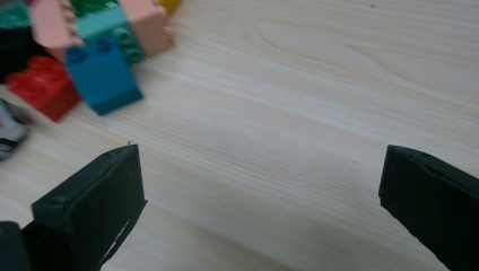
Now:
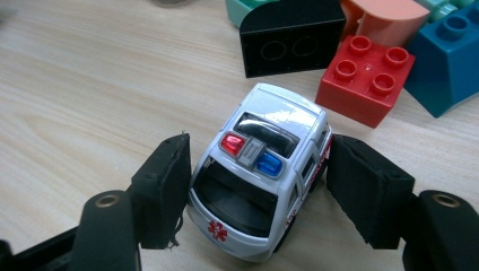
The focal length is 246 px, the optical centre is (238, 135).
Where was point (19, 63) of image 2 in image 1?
out of view
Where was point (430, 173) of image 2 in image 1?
[71, 154]
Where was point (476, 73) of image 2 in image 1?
[99, 86]
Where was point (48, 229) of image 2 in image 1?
out of view
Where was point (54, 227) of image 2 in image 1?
out of view
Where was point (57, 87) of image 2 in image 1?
out of view
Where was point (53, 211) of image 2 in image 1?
out of view
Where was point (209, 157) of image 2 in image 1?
out of view
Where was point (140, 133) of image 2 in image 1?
out of view
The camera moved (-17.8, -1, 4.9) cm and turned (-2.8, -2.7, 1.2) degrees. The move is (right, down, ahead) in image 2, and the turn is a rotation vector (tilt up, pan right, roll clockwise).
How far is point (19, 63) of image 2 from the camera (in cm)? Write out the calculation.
Same point in image 1: out of view, so can't triangulate
Depth by eye ≈ 17.0 cm
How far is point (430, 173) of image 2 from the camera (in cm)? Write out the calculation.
Same point in image 1: (71, 154)
Lens distortion: small
Without the rotation = (71, 154) rotated by (2.8, 2.7, -1.2) degrees = (88, 145)
Shift in x = 88 − 430 = -342 px
Pixels from centre = 88 − 238 = -150 px
Depth = (focal length × move right − pixels from centre × move ahead) ÷ shift = (246 × (-17.8) − (-150) × 4.9) ÷ (-342) = (-4378.8 − (-735)) ÷ (-342) = -3643.8 ÷ (-342) = 10.7 cm
